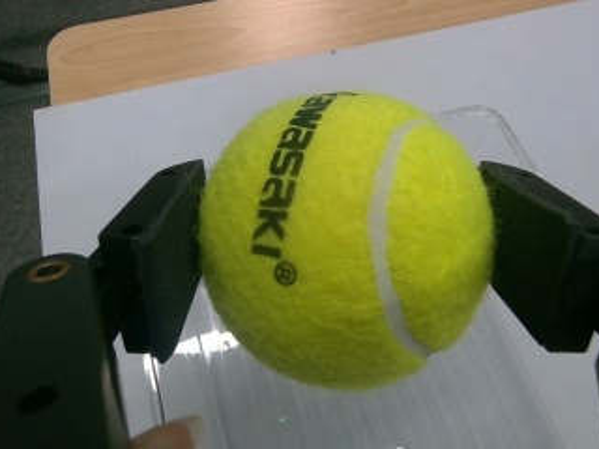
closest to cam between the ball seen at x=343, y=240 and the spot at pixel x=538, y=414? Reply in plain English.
Weighing the ball seen at x=343, y=240 against the spot at pixel x=538, y=414 for camera distance, the nearer is the ball seen at x=343, y=240.
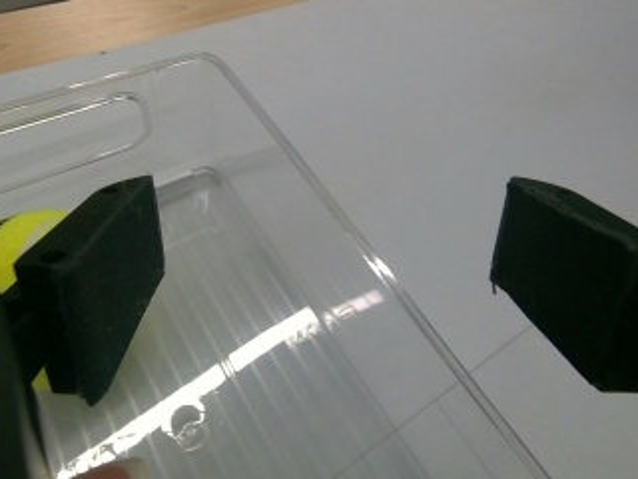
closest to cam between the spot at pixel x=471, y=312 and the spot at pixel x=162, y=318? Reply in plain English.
Weighing the spot at pixel x=471, y=312 against the spot at pixel x=162, y=318 for camera distance, the nearer is the spot at pixel x=162, y=318.
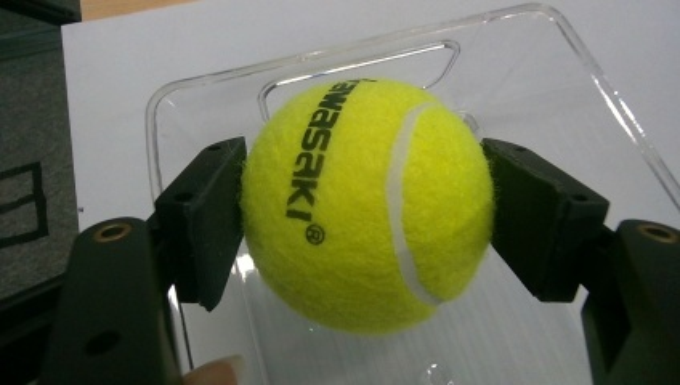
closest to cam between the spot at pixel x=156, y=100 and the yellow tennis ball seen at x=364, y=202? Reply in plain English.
Weighing the spot at pixel x=156, y=100 against the yellow tennis ball seen at x=364, y=202 for camera distance, the nearer is the yellow tennis ball seen at x=364, y=202.
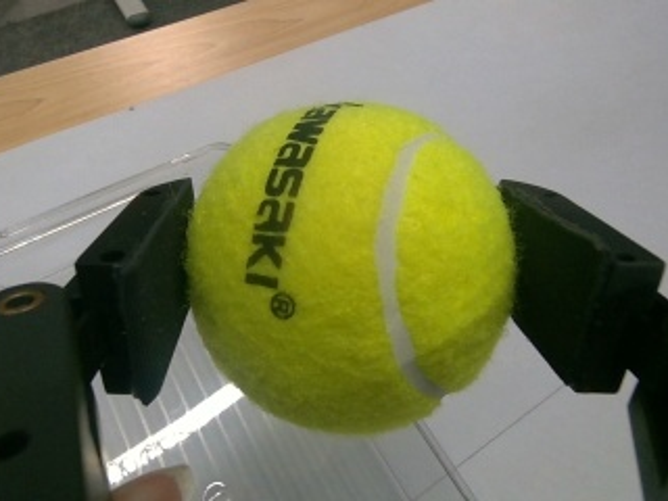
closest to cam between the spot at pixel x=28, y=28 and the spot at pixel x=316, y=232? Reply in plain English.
Weighing the spot at pixel x=28, y=28 against the spot at pixel x=316, y=232 for camera distance, the nearer is the spot at pixel x=316, y=232.
